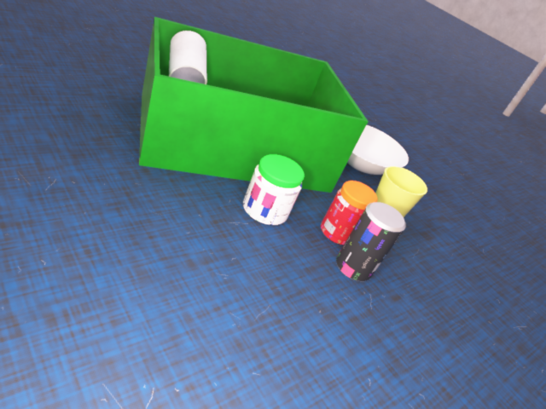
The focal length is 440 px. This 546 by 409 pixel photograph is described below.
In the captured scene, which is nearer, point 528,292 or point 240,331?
point 240,331

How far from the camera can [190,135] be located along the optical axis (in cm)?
74.7

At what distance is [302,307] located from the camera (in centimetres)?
63.7

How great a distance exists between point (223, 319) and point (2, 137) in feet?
1.537

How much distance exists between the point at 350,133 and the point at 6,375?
629mm

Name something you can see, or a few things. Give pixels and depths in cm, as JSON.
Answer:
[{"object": "mug", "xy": [188, 54], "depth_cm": 78.3}, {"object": "bowl", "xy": [376, 152], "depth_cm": 108.1}, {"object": "jar", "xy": [346, 210], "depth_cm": 73.0}]

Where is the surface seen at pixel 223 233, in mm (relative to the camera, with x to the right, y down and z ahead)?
(-80, 46, 703)

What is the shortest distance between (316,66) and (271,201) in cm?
41.6

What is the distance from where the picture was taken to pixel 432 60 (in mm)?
2099

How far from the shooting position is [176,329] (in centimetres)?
54.3

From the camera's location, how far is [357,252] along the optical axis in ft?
2.248

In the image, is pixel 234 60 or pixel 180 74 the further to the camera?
pixel 234 60

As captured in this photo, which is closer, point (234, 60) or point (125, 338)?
point (125, 338)

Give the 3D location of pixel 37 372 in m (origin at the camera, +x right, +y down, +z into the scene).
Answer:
(-0.241, 0.173, 0.452)

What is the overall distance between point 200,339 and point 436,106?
4.347ft

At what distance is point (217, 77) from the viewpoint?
956 mm

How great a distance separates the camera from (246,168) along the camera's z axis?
81.6 cm

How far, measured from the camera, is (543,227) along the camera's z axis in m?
1.097
